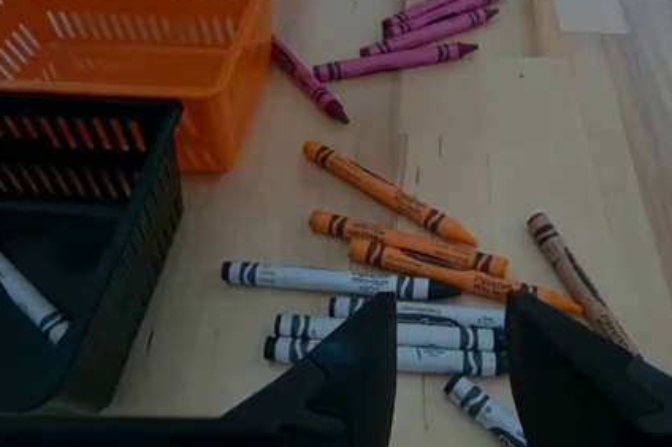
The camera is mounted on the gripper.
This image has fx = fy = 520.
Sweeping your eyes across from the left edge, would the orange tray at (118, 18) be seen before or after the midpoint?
before
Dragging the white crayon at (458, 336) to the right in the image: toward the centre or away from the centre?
away from the centre
